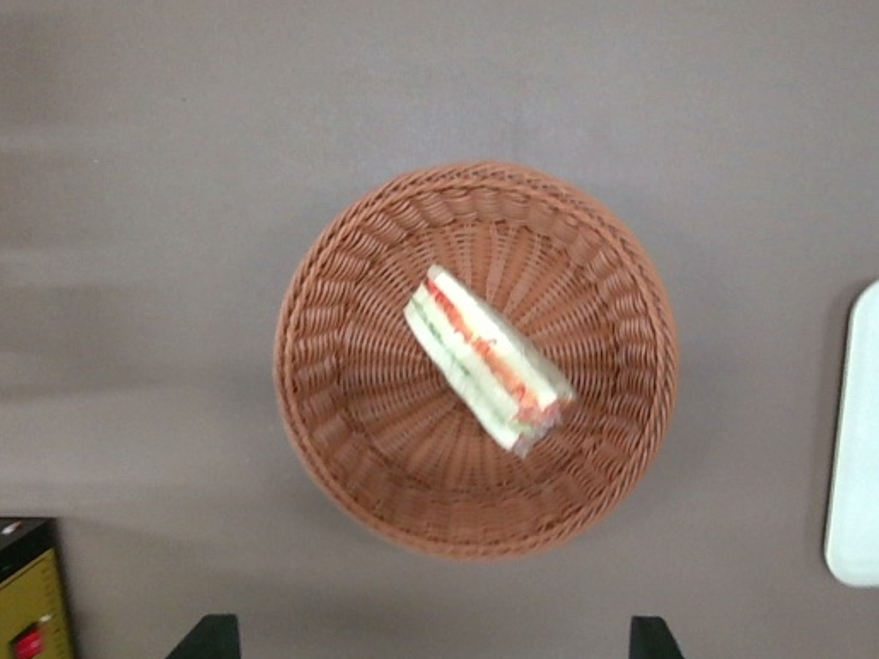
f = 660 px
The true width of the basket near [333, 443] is 11.4 inches.
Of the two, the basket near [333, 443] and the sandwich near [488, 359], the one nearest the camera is the sandwich.
